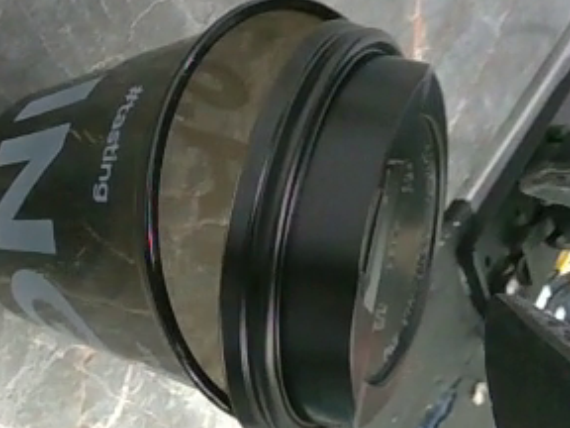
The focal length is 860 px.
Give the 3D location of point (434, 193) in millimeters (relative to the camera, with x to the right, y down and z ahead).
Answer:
(35, -5, 202)

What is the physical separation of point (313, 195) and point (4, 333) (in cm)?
12.0

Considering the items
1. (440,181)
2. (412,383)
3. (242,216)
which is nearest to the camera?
(242,216)

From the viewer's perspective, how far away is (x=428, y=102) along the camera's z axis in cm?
17.3

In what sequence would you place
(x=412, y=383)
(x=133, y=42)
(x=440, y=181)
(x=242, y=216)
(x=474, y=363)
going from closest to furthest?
(x=242, y=216)
(x=440, y=181)
(x=133, y=42)
(x=412, y=383)
(x=474, y=363)

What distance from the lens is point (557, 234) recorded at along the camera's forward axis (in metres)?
0.472

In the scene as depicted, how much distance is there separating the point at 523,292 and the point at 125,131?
1.113 feet

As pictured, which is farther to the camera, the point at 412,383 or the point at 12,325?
the point at 412,383

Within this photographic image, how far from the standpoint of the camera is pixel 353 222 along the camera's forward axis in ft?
0.478

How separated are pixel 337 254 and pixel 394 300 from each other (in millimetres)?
55

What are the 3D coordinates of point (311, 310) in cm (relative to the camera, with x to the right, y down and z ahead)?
(0.4, 1.6, 14.8)

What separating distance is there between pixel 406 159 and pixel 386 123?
0.018 m

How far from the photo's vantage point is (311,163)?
0.150 metres

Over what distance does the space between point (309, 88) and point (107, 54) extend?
0.120m

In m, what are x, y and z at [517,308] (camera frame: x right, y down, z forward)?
(0.037, 0.015, 0.139)

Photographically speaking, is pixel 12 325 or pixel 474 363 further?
pixel 474 363

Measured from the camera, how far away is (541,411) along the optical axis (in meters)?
0.123

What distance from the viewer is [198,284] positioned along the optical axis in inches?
5.85

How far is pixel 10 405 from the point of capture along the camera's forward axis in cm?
23.1

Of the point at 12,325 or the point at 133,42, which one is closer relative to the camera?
the point at 12,325

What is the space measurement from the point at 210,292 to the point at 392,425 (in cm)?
25.0

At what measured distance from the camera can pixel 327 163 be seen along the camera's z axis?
0.491ft

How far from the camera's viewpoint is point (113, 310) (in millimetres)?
164
